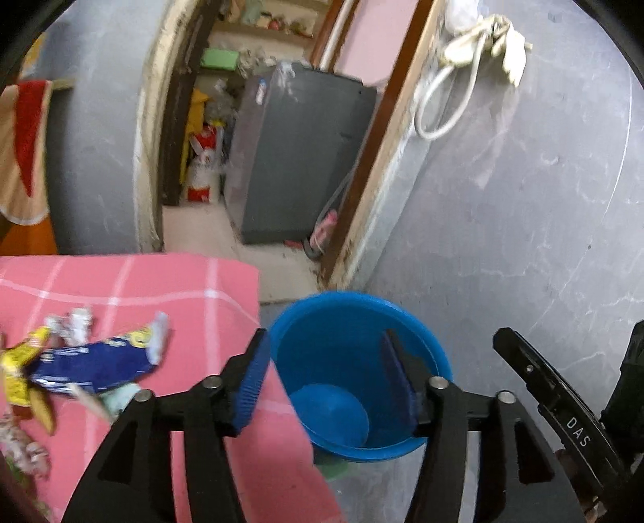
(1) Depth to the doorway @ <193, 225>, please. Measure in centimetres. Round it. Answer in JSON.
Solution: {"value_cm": 116}
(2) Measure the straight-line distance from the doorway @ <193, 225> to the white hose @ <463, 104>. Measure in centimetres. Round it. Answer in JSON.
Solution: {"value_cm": 130}
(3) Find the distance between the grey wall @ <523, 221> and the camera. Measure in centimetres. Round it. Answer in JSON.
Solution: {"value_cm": 46}
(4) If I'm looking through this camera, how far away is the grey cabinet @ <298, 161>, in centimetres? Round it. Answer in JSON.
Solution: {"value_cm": 98}
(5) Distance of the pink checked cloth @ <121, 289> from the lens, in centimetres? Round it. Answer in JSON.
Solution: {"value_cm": 19}
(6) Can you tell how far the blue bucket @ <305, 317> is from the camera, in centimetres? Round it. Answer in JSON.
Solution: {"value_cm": 37}
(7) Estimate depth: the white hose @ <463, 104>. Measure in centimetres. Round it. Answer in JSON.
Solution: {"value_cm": 51}
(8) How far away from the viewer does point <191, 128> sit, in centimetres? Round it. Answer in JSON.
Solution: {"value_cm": 110}
